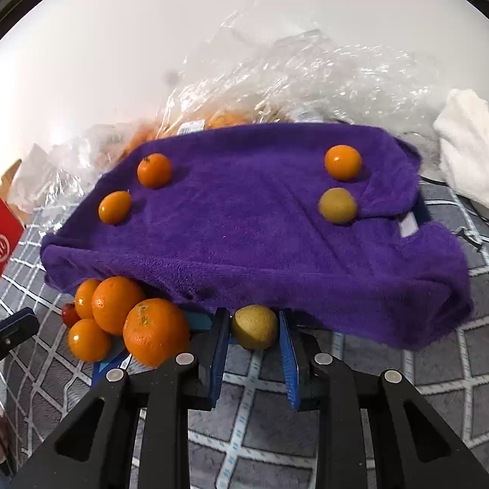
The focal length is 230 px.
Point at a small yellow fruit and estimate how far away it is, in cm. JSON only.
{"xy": [254, 328], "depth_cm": 11.0}
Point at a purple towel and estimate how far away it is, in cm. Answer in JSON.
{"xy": [237, 233], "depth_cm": 17.6}
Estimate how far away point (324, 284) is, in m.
0.101
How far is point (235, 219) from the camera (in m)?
0.186
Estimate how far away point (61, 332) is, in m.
0.144
